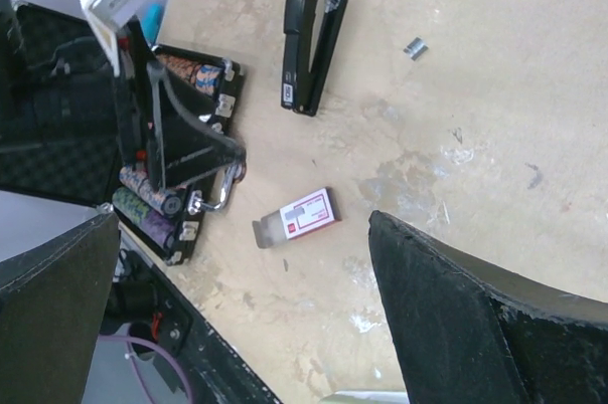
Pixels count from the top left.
How much farther forward along the tool axis is the stapler than the fingertips?
Answer:
0.355 m
Left/right offset of the stapler with respect to the end effector?
Answer:
0.077 m to the right
